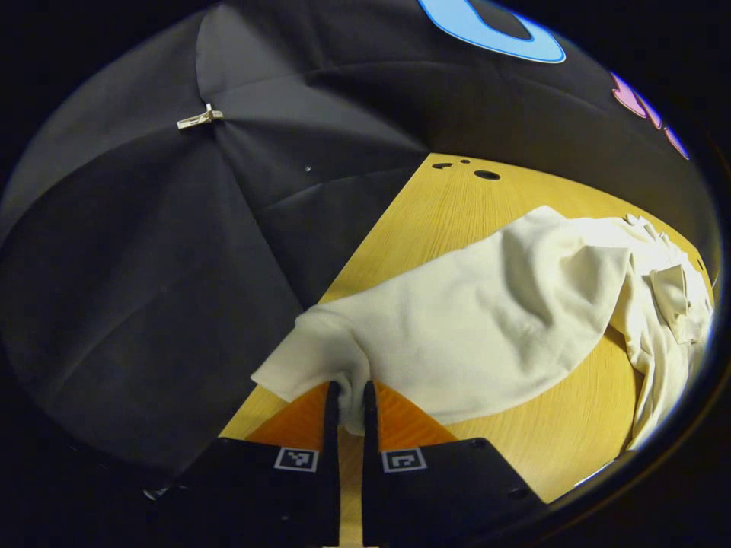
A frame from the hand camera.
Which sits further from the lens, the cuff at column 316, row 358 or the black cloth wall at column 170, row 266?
the black cloth wall
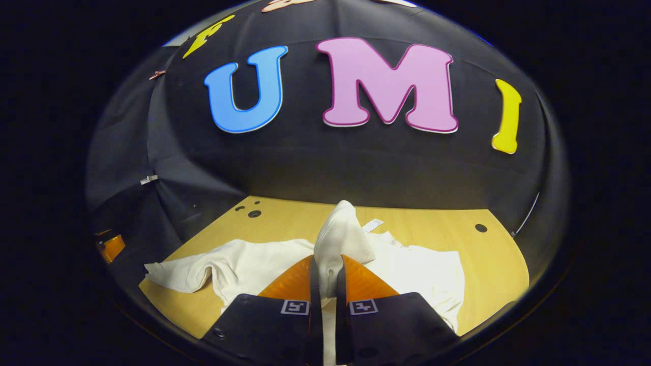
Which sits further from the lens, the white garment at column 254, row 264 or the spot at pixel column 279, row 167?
the spot at pixel column 279, row 167
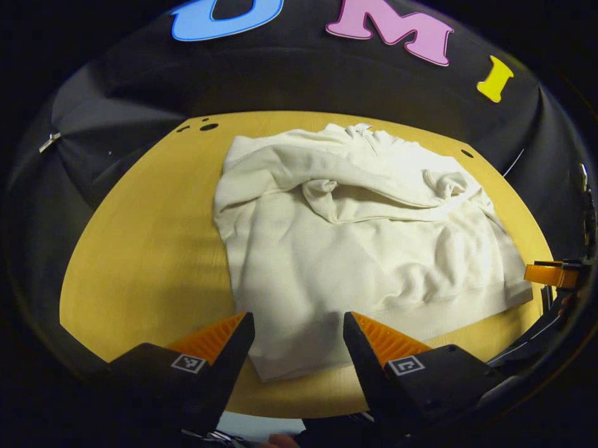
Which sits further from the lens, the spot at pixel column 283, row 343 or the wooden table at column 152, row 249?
the wooden table at column 152, row 249
